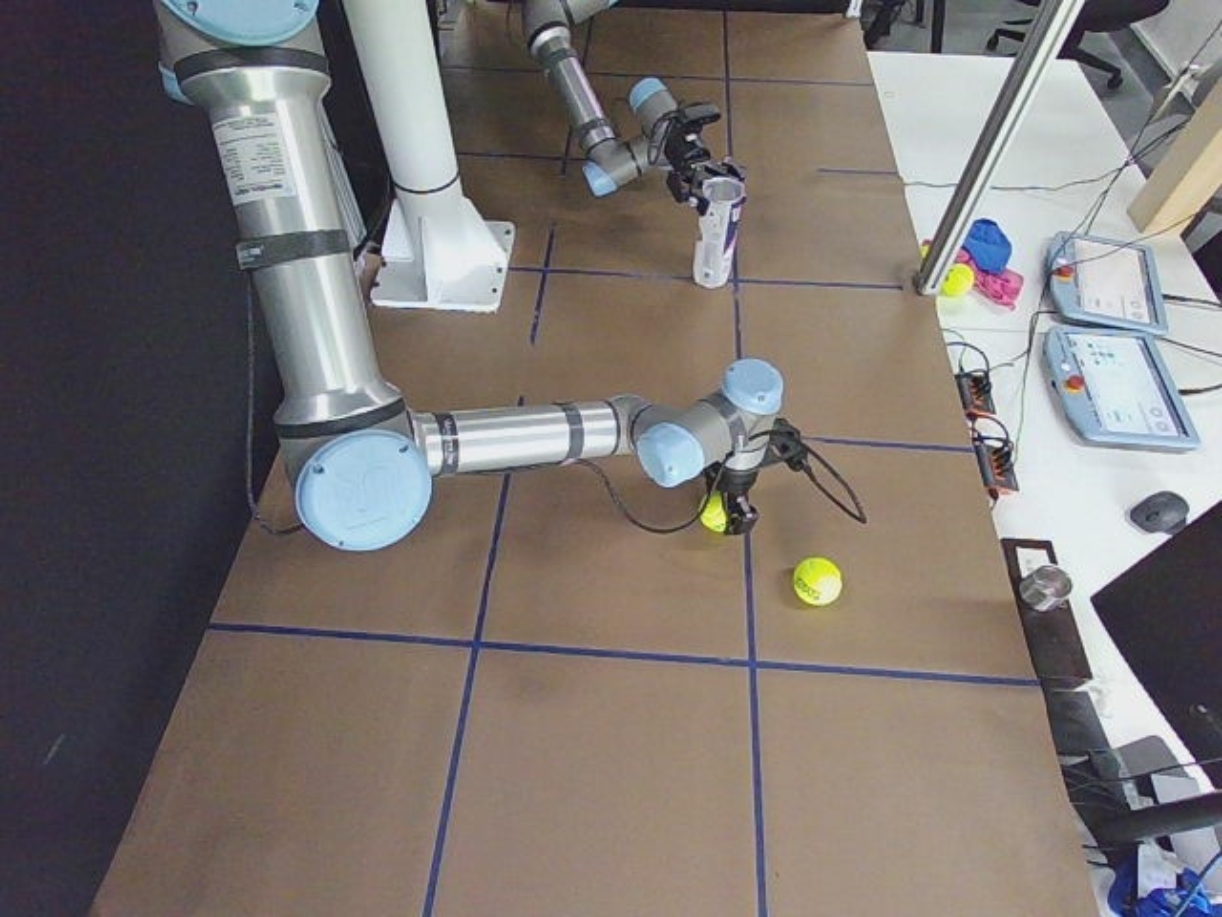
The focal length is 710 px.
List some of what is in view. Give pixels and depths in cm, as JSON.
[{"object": "yellow tennis ball", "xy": [818, 579], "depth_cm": 101.8}, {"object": "silver metal cup", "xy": [1045, 587], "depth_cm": 108.8}, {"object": "yellow ball on desk", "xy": [961, 279], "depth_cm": 154.8}, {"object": "blue cloth", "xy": [986, 241], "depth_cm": 168.1}, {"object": "aluminium frame post", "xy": [1033, 71], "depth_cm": 105.9}, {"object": "black computer mouse", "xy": [1161, 511], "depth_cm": 124.4}]
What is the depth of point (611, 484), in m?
1.179
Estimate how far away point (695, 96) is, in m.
1.884
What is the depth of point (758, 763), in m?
0.935
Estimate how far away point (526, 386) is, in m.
1.305
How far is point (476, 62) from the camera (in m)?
1.991
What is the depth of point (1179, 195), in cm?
163.7
